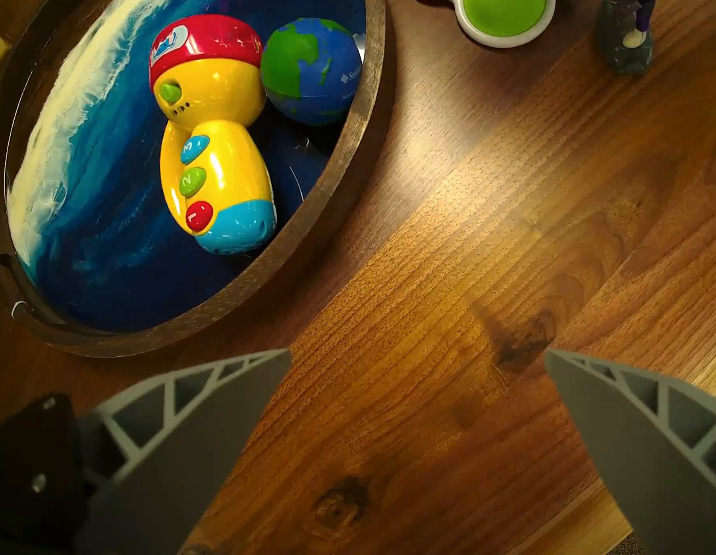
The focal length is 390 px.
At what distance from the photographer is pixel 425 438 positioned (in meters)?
0.252

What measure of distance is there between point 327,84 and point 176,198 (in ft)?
0.430

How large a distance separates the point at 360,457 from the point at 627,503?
0.213 metres

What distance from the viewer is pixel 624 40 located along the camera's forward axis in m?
0.215

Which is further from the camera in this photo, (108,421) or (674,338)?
(674,338)

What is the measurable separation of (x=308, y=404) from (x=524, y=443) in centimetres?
14.7

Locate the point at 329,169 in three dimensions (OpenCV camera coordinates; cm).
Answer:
(-1.8, -6.5, 23.2)

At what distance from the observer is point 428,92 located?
0.869ft

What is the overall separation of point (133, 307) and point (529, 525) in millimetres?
323

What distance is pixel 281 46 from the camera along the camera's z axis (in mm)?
212

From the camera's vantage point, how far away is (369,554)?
0.257 metres

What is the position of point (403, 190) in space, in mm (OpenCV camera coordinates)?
(31, -60, 265)

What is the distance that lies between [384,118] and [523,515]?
281 millimetres

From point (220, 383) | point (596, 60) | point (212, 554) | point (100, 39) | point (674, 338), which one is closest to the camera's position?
point (220, 383)

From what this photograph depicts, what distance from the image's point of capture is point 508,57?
0.823 ft

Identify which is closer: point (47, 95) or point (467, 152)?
point (467, 152)

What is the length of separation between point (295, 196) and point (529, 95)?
18.1 centimetres

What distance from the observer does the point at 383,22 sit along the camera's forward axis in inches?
8.99

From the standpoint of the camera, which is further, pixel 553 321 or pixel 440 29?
pixel 440 29

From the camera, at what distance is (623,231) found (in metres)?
0.225

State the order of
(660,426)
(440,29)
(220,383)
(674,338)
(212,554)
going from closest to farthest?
(660,426)
(220,383)
(674,338)
(440,29)
(212,554)

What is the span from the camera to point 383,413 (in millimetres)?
260

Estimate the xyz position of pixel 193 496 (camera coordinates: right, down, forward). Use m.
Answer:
(-0.035, 0.045, 0.080)
